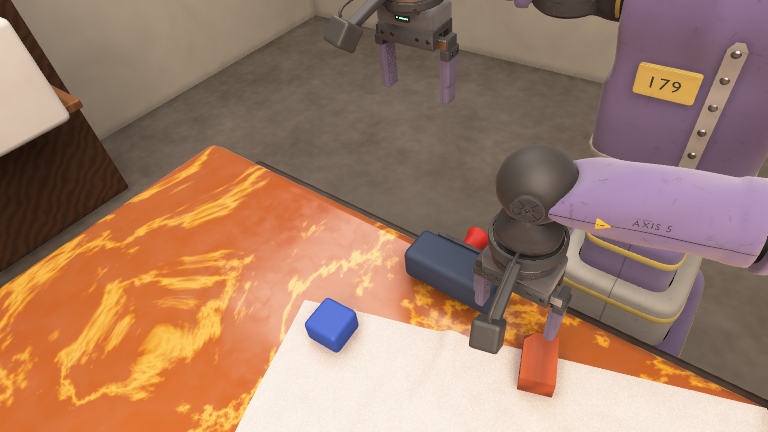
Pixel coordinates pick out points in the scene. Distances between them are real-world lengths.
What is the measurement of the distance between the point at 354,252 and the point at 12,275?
1712 mm

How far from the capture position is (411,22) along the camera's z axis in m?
0.479

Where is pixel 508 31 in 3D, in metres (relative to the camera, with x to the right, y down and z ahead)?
(0.626, -0.928, 2.429)

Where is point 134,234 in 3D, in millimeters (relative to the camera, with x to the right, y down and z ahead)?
(-409, 30, 792)

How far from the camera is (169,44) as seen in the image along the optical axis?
8.116 feet

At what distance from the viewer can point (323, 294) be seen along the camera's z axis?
669 mm

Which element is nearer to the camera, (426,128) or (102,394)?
(102,394)

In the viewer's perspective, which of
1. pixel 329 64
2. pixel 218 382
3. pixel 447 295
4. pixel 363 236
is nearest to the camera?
pixel 218 382

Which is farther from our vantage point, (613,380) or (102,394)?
(102,394)

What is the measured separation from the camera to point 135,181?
2113 mm

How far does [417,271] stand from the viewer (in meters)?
0.646

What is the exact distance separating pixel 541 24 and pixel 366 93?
90.1 centimetres

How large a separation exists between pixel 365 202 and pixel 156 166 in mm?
1015

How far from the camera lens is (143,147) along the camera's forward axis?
2.294 m

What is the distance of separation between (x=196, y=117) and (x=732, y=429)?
8.028ft

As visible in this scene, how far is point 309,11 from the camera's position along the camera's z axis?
3143mm

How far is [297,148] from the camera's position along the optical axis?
2168 millimetres

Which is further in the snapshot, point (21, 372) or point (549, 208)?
point (21, 372)

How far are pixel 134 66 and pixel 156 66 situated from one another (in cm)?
11.4

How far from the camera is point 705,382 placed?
1.761 ft

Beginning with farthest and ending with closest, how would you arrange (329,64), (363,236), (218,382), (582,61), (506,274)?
(329,64) > (582,61) > (363,236) > (218,382) > (506,274)

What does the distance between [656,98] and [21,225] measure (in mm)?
2077

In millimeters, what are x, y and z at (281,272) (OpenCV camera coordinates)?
(-150, 82, 705)
